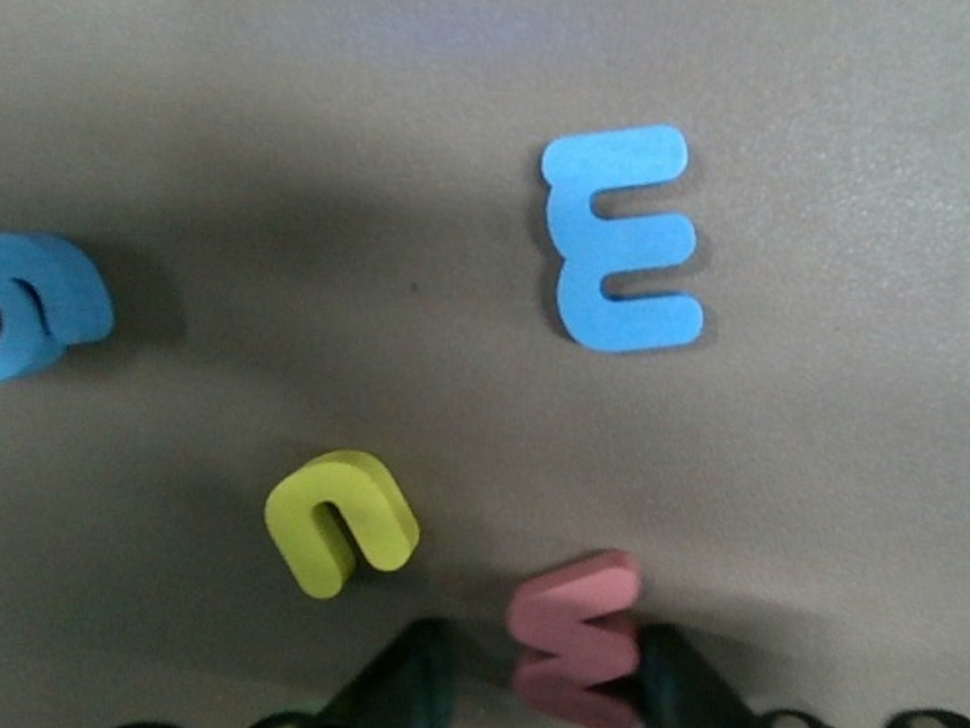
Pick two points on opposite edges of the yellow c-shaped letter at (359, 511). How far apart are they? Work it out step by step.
True span ≈ 2.5 cm
Endpoints: (283, 556), (401, 488)
Apparent span = √((401 − 283)² + (556 − 488)²) = 136 px
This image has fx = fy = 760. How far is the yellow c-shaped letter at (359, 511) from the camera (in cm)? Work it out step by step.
Distance = focal length × true span / apparent span = 760 × 2.5 / 136 = 14.0 cm
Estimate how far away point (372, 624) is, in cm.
15.2
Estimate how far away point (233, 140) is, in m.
0.14
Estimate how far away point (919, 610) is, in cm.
14.5
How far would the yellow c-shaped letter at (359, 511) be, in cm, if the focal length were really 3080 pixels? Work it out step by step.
Distance = focal length × true span / apparent span = 3080 × 2.5 / 136 = 56.6 cm
